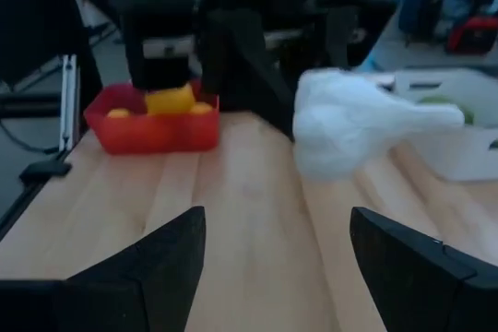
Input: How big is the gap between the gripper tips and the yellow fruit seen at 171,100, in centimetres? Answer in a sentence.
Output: The distance separating the yellow fruit seen at 171,100 from the fingertips is 33.8 cm.
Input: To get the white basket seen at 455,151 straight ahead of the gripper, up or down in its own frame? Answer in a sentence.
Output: In the gripper frame, pointing straight at the white basket seen at 455,151 requires the gripper to move down.
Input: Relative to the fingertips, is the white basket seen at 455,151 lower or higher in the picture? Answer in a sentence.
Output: The white basket seen at 455,151 is higher in the picture.
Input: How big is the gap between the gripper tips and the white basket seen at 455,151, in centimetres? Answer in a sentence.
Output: The distance separating the white basket seen at 455,151 from the fingertips is 35.0 cm.
